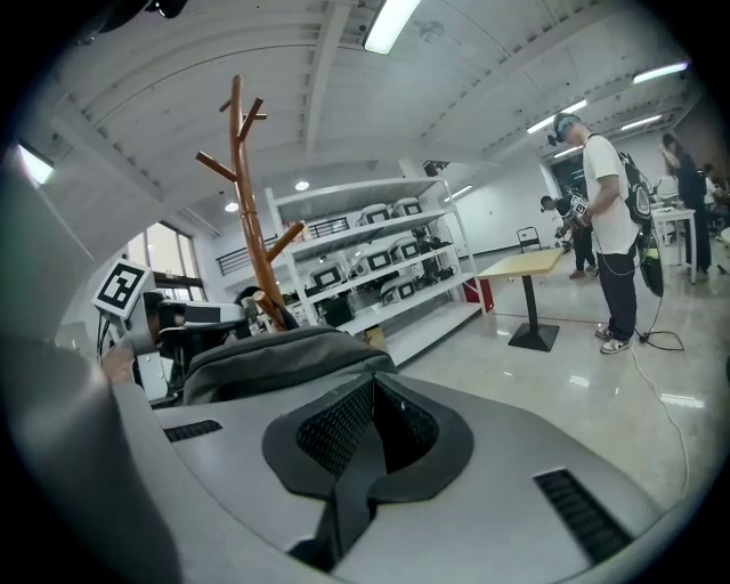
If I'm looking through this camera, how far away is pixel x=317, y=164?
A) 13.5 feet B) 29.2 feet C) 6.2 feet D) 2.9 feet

C)

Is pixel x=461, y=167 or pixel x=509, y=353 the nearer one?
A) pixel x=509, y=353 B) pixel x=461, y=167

A)

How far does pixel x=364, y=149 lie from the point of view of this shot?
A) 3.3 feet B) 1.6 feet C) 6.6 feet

C)

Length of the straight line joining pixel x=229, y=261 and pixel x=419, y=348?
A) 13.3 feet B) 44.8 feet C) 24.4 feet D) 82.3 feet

C)

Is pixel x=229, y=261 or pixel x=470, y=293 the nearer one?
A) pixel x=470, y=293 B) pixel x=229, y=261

A)

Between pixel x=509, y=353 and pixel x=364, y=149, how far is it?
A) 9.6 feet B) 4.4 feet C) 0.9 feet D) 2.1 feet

A)

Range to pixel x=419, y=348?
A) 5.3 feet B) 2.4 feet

A)

